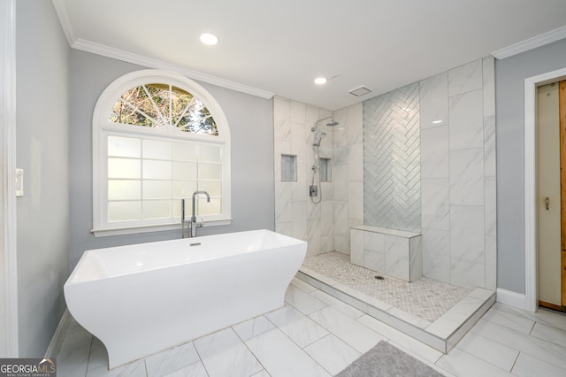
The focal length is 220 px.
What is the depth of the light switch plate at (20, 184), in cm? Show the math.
Endpoints: (19, 168), (19, 197)
Real span ≈ 14.5 cm
Span in pixels = 197 - 168 = 29 px
Depth = focal length · real span / span in pixels = 220 · 14.5 / 29 = 110.0 cm
